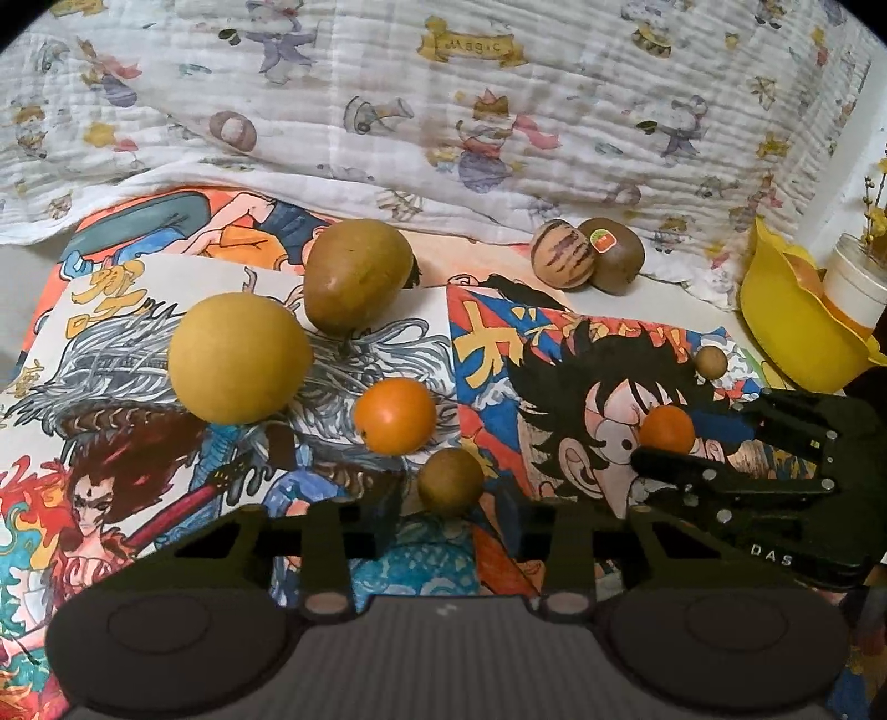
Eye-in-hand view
(1) If the yellow round fruit @ column 239, row 359 tows the small brown fruit @ column 450, row 483 behind it, which way is the pair heading in the image, right or left?
Solution: Left
(2) If an opening were sized for the yellow round fruit @ column 239, row 359 but the small brown fruit @ column 450, row 483 needed to pass through, would it be too narrow or too wide?
Solution: Too wide
(3) After a vertical flip (top swapped with bottom), which half of the image would the part of the yellow bowl @ column 787, row 327 be in, left or right?
Solution: Right
(4) If you scanned the image starting at its left edge, which would you reach last, the small brown fruit @ column 450, row 483 or the yellow round fruit @ column 239, row 359?
Solution: The small brown fruit
